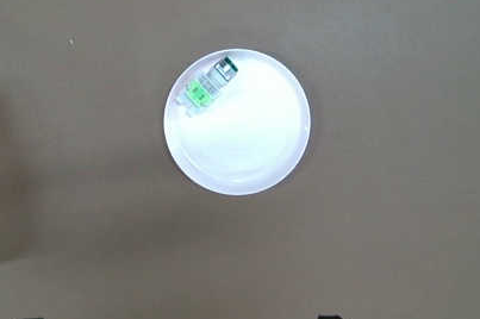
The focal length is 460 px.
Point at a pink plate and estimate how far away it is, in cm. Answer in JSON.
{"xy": [245, 137], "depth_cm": 59.8}
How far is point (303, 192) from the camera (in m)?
0.607
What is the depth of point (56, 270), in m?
0.651
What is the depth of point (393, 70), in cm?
57.5
